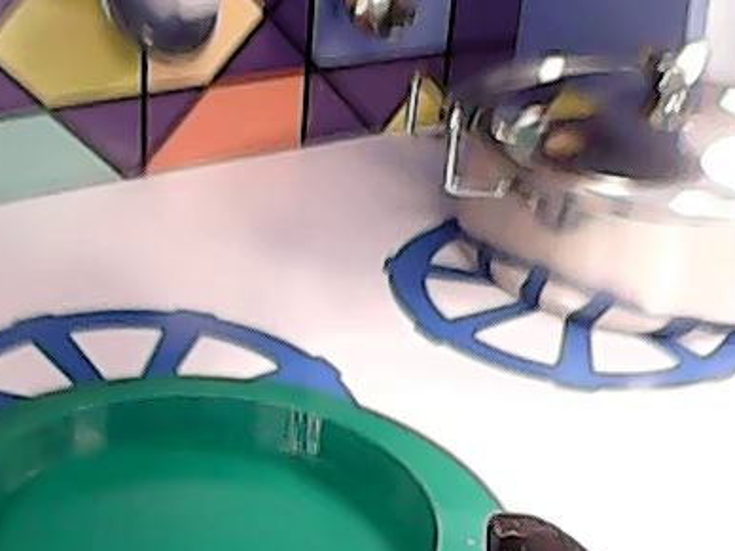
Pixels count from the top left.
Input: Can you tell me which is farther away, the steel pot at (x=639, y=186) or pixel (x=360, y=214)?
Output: Pixel (x=360, y=214)
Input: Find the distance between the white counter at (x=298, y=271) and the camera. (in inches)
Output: Approx. 13.6 in
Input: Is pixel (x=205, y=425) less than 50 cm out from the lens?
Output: Yes
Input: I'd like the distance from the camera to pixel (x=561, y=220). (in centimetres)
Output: Approx. 30.8 cm
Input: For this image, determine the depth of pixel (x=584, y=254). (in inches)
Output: Approx. 12.2 in
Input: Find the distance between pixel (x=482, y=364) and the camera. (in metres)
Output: Approx. 0.307 m
